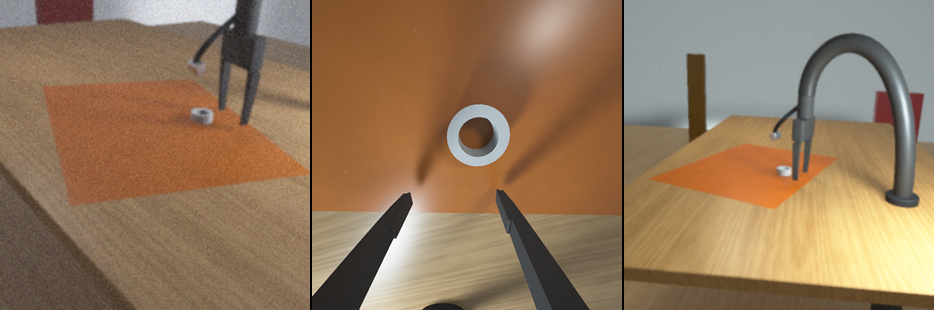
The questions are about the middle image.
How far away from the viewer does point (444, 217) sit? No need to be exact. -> Its depth is about 15 cm.
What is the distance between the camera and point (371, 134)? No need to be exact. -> Depth: 11 cm.
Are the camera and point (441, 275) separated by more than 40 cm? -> No.
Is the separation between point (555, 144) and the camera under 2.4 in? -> No.
